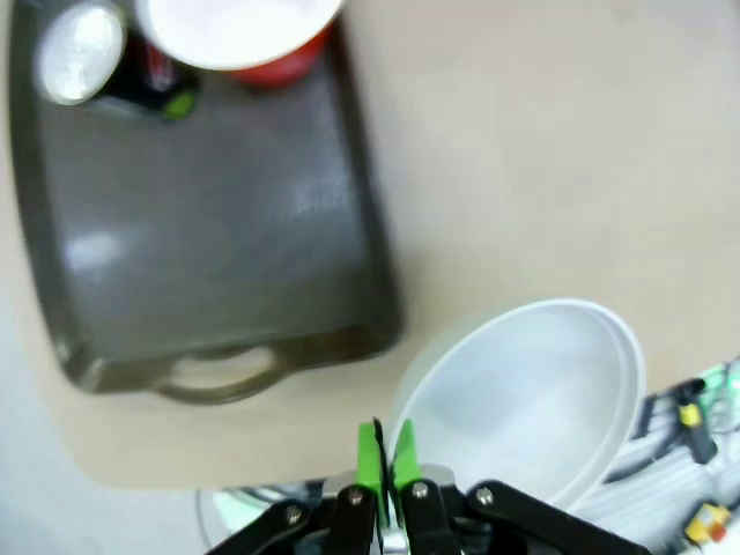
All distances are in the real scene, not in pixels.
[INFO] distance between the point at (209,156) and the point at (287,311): 11.5 centimeters.
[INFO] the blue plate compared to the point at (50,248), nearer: Blue plate not visible.
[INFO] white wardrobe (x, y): Not visible.
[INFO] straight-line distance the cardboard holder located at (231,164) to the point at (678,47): No cardboard holder in view.
